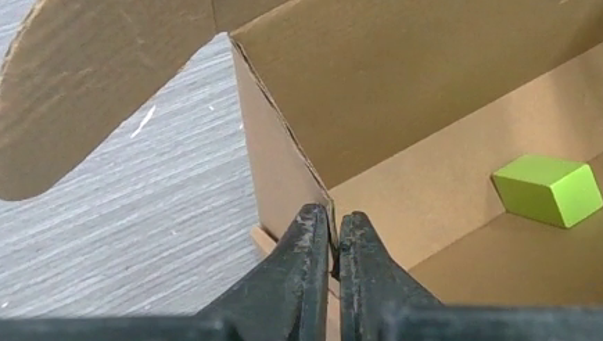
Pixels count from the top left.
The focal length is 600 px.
What's the range from the camera to the surface at (521, 254), in m?
0.288 metres
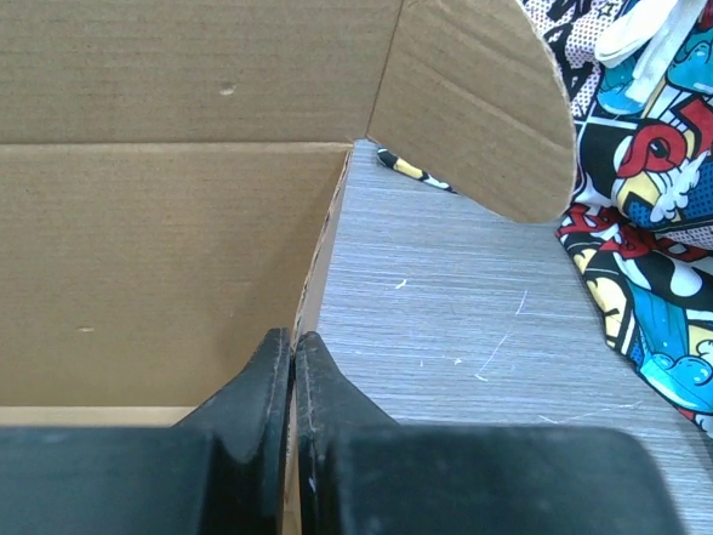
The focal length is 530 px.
What's the range from the camera to the surface at (133, 11), in m?
0.114 metres
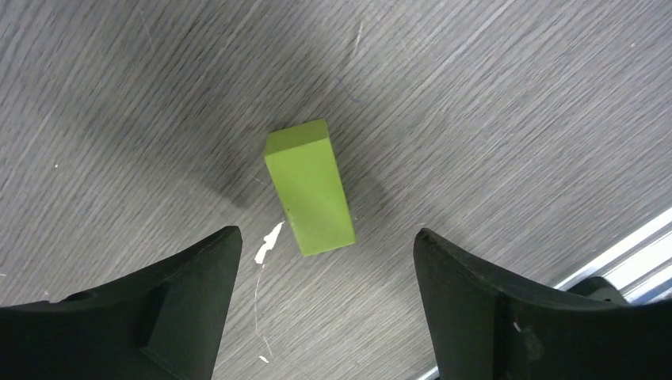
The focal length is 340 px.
What's the range from the camera to the surface at (390, 182), in m?
0.163 metres
